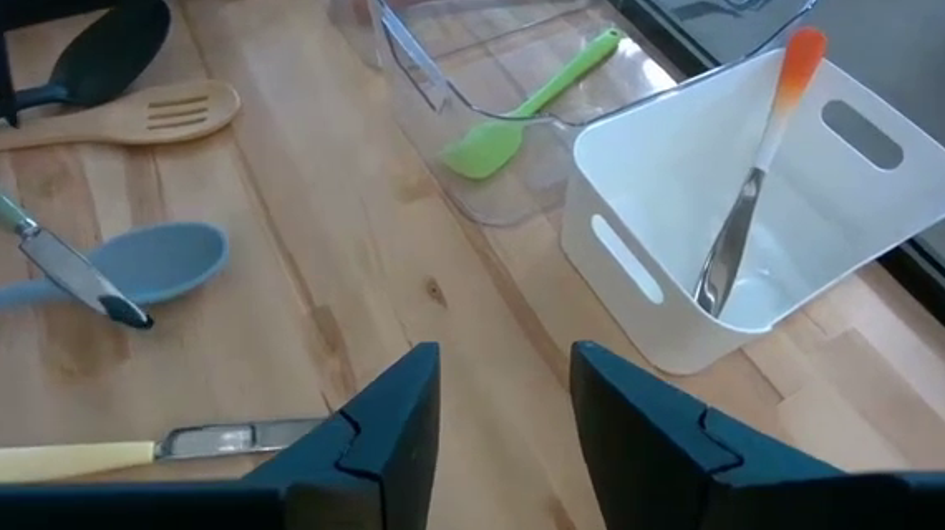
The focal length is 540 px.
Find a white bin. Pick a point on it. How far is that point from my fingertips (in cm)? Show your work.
Where the fingertips would meet: pixel (516, 369), depth ≈ 10.9 cm
White bin: pixel (866, 232), depth ≈ 33.7 cm
Ahead = object depth - fingertip depth = 33.7 - 10.9 = 22.8 cm
Right of the fingertips ≈ 24.3 cm
Down from the fingertips ≈ -4.6 cm
Total distance = √(ahead² + right² + down²) = √(22.8² + 24.3² + (-4.6)²) = 33.6 cm
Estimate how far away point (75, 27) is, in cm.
43.6
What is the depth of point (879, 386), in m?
0.32
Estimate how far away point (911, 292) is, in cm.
34.8
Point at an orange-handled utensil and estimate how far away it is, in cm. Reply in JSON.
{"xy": [760, 158], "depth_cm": 32.4}
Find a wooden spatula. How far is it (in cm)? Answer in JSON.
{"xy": [120, 118], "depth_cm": 38.1}
